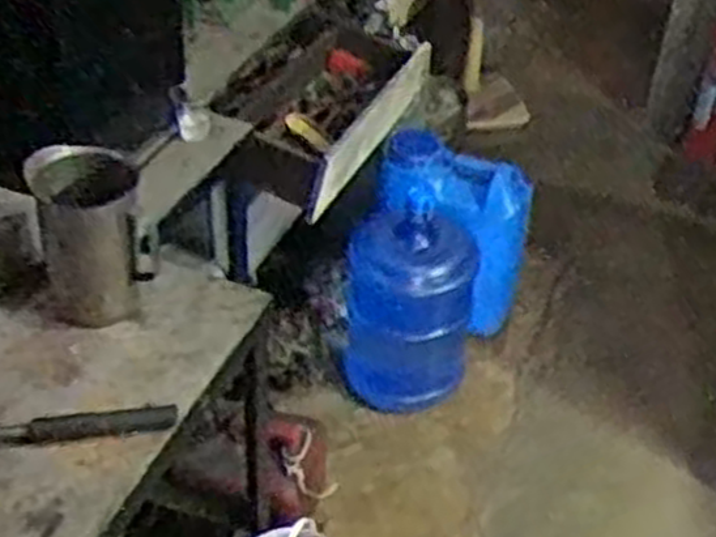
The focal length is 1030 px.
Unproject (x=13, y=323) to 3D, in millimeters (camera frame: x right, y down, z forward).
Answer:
(-413, 65, 1292)

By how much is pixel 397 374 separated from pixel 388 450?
155mm

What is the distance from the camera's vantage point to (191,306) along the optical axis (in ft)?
4.470

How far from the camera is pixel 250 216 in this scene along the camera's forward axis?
188.1 centimetres

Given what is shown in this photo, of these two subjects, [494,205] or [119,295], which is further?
[494,205]

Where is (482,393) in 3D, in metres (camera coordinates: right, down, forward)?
(0.263, 0.264, 2.163)

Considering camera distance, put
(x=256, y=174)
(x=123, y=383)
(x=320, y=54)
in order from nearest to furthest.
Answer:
(x=123, y=383)
(x=256, y=174)
(x=320, y=54)

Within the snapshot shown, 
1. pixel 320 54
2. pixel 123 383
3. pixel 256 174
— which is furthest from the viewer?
pixel 320 54

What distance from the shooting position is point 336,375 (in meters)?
2.119

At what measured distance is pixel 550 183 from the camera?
2824 mm

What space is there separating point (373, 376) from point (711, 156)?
4.221ft

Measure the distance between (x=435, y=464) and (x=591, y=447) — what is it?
336 mm

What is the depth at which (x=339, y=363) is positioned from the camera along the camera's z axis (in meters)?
2.106

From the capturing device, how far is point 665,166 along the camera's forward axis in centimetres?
280.3

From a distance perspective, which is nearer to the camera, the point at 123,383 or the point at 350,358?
the point at 123,383

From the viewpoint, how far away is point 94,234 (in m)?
1.238

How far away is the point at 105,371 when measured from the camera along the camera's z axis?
125.8cm

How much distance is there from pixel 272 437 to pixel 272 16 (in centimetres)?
73.7

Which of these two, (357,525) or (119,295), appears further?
(357,525)

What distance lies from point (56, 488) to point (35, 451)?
6.0 centimetres

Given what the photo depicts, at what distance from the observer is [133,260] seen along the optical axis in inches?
50.18

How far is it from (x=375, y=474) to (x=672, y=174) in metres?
1.349

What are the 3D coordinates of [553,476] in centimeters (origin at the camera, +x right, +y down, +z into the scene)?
(38.7, 41.3, 202.9)
